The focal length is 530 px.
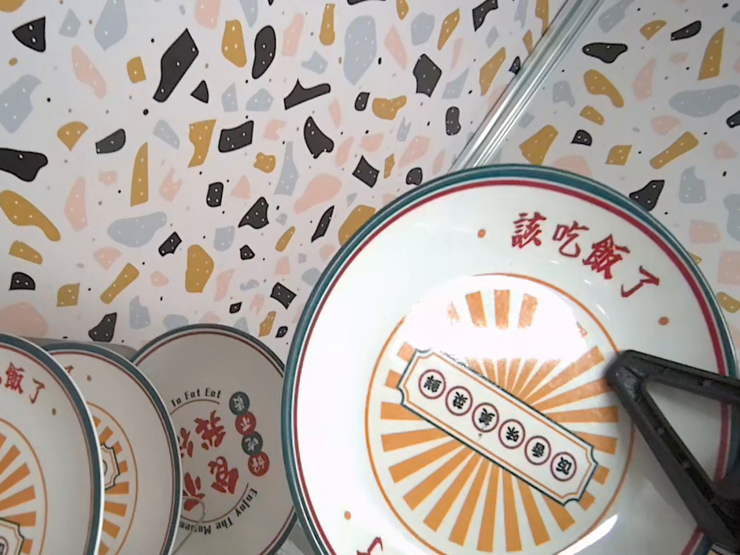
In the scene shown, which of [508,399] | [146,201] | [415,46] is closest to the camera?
[508,399]

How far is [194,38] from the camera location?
487mm

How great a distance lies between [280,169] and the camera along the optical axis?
2.082 ft

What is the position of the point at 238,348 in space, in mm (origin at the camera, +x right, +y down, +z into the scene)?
(-108, 55, 418)

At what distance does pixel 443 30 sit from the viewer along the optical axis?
723 mm

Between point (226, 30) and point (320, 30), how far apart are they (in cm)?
11.3

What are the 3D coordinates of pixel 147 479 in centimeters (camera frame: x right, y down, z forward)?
(-12.5, 10.7, 26.8)

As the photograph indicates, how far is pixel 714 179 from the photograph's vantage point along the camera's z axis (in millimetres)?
782

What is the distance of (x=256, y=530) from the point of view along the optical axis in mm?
373

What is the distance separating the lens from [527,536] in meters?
0.25

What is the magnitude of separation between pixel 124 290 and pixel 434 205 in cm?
41.1

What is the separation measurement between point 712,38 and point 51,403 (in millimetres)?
872

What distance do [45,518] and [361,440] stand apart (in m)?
0.15

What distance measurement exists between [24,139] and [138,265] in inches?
6.68

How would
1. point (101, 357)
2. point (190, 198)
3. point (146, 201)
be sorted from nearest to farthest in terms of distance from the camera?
point (101, 357)
point (146, 201)
point (190, 198)

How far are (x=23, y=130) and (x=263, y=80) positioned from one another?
9.55 inches

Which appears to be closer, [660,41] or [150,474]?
[150,474]

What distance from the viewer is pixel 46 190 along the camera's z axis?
437mm

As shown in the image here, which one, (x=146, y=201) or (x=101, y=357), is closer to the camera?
(x=101, y=357)

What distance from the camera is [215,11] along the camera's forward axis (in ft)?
1.61

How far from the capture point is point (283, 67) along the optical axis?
1.885ft

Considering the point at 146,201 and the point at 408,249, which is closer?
the point at 408,249

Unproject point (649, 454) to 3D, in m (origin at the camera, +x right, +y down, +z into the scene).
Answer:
(0.123, 0.079, 0.271)
